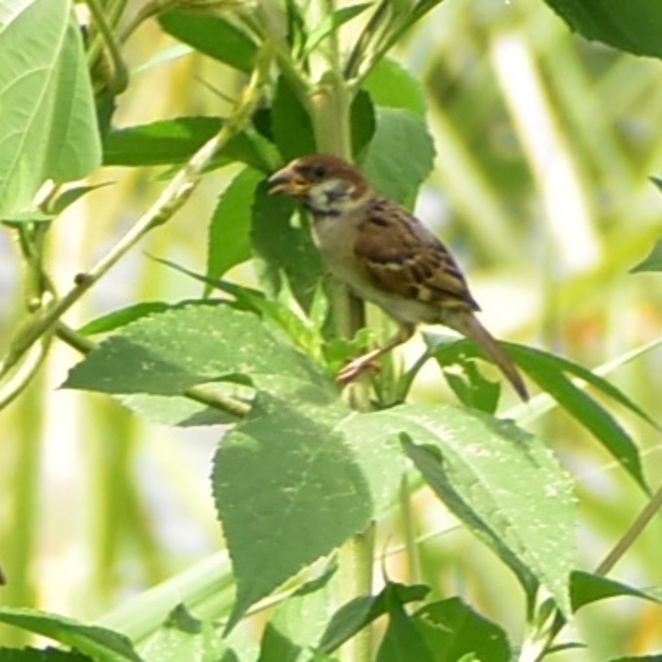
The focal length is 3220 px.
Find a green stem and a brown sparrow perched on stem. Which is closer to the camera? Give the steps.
Green stem: at (126, 242), depth ≈ 108.6 cm
Brown sparrow perched on stem: at (386, 257), depth ≈ 144.9 cm
Compare the depths: 108.6 < 144.9
Closer to the camera: green stem
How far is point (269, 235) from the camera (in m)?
1.24
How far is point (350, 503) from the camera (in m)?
1.00
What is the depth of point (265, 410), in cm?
103.3
